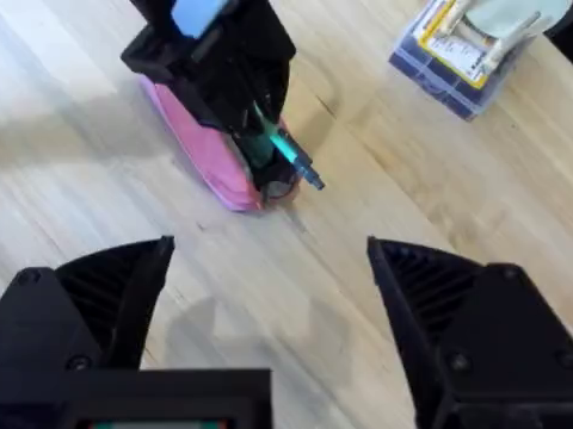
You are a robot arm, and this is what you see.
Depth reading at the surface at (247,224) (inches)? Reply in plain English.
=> The surface at (247,224) lies at roughly 19.3 inches from the camera.
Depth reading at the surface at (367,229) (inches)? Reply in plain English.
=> The surface at (367,229) lies at roughly 20.3 inches from the camera.
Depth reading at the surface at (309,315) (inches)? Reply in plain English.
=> The surface at (309,315) lies at roughly 19.1 inches from the camera.
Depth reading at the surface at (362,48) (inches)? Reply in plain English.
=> The surface at (362,48) lies at roughly 22.0 inches from the camera.
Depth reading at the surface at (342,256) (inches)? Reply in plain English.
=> The surface at (342,256) lies at roughly 19.8 inches from the camera.
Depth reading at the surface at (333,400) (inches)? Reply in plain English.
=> The surface at (333,400) lies at roughly 18.6 inches from the camera.
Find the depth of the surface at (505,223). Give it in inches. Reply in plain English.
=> The camera is separated from the surface at (505,223) by 21.5 inches.
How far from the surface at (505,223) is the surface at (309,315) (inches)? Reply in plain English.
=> The distance separating the surface at (309,315) and the surface at (505,223) is roughly 10.6 inches.
